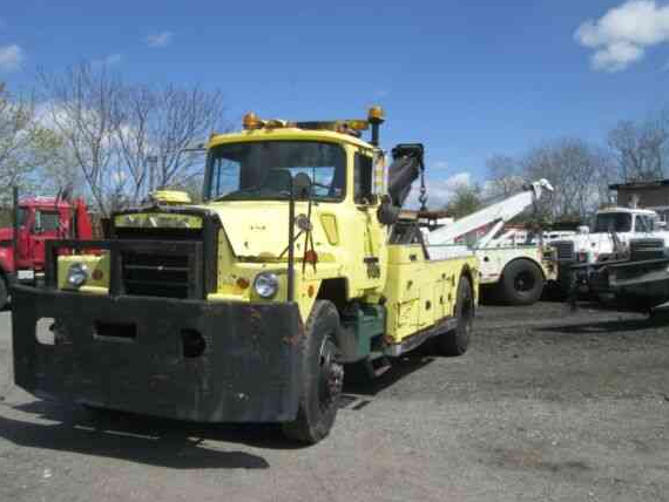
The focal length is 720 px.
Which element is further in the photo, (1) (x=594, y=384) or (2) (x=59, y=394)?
(1) (x=594, y=384)

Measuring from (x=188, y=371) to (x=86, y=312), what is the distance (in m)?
0.98

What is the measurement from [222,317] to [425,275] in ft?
11.6

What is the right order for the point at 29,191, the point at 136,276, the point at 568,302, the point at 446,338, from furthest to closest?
1. the point at 29,191
2. the point at 568,302
3. the point at 446,338
4. the point at 136,276

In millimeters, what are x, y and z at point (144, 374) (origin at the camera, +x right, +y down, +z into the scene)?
(-1332, 870, 5034)

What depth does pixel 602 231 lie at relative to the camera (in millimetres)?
17959

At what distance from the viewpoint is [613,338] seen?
10659mm

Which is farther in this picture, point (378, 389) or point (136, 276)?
point (378, 389)

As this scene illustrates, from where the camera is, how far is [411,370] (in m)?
8.77

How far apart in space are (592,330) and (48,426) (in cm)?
851

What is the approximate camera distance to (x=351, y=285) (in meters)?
6.18

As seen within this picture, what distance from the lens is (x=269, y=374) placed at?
4822mm

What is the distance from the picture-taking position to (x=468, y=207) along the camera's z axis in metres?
44.0

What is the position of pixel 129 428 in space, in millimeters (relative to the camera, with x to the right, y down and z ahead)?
(-1747, 1517, 6105)

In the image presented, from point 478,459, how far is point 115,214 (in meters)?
3.33

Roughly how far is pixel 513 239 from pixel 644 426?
399 inches

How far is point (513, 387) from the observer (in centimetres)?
759

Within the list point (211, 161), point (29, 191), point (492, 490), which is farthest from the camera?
point (29, 191)

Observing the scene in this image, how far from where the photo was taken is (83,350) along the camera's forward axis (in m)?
5.26

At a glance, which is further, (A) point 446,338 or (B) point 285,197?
(A) point 446,338

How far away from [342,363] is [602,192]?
51396 millimetres

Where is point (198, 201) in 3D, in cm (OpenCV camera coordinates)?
(-135, -50, 719)

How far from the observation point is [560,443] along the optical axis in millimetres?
5624
